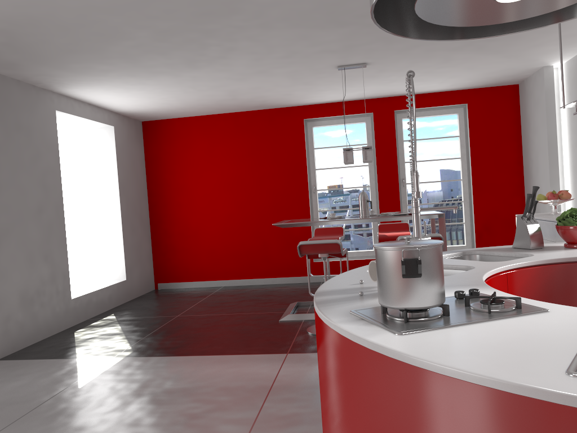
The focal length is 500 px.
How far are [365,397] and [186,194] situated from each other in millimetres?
6686

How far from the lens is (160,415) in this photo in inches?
117

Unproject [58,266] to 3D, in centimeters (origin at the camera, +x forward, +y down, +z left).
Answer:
(538, 54, 248)

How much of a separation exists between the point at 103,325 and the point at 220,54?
3.16 metres

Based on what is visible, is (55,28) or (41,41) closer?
(55,28)

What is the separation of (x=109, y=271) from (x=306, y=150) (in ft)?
10.7

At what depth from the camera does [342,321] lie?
1.37 m

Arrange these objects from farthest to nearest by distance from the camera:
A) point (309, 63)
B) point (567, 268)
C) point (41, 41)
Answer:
point (309, 63)
point (41, 41)
point (567, 268)

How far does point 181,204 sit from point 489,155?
179 inches

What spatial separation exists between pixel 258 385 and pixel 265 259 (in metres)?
4.16

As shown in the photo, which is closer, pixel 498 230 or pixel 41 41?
pixel 41 41

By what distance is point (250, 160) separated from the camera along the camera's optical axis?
745 centimetres

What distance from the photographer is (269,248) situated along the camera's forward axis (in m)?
7.47

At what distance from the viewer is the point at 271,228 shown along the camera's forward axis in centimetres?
745

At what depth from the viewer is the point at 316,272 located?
7373 millimetres

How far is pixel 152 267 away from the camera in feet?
25.4

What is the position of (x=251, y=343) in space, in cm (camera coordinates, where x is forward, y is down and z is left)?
(438, 111, 33)

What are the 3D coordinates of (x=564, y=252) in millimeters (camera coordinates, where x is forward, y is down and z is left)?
(2417, 173, -1337)

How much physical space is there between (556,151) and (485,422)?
587cm

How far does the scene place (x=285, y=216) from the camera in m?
7.41

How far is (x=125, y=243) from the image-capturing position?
6905 millimetres

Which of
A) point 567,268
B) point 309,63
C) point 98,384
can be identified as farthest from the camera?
point 309,63
